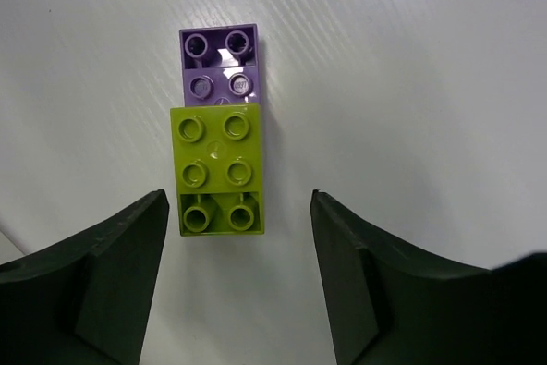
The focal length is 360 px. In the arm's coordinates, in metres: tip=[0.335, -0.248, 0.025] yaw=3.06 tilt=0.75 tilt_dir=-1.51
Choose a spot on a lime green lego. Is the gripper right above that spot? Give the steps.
Lime green lego: pixel (217, 139)
Going straight down, the gripper lands at: (238, 202)
Offset right in the picture ≈ -0.004 m
Offset up in the picture ≈ 0.028 m
Picture right, in the arm's axes = (cos(yaw), sin(yaw)) = (cos(3.06), sin(3.06)) = (-0.997, 0.082)
Picture up, in the arm's axes = (-sin(yaw), cos(yaw)) = (-0.082, -0.997)
Move = offset right · picture right + offset up · picture up = -0.004 · (-0.997, 0.082) + 0.028 · (-0.082, -0.997) = (0.002, -0.028) m
Target = tip + move = (0.335, -0.248) + (0.002, -0.028) = (0.337, -0.276) m
Length of the move = √(0.002² + (-0.028)²) = 0.028 m
Lined up (within 0.02 m)? 0.028 ≥ 0.02, so no
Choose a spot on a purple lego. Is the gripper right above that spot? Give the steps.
Purple lego: pixel (219, 55)
Going straight down, the gripper lands at: (238, 202)
Offset right in the picture ≈ -0.008 m
Offset up in the picture ≈ 0.060 m
Picture right, in the arm's axes = (cos(yaw), sin(yaw)) = (cos(3.06), sin(3.06)) = (-0.997, 0.082)
Picture up, in the arm's axes = (-sin(yaw), cos(yaw)) = (-0.082, -0.997)
Move = offset right · picture right + offset up · picture up = -0.008 · (-0.997, 0.082) + 0.060 · (-0.082, -0.997) = (0.003, -0.060) m
Target = tip + move = (0.335, -0.248) + (0.003, -0.060) = (0.338, -0.308) m
Length of the move = √(0.003² + (-0.060)²) = 0.060 m
Lined up (within 0.02 m)? 0.060 ≥ 0.02, so no
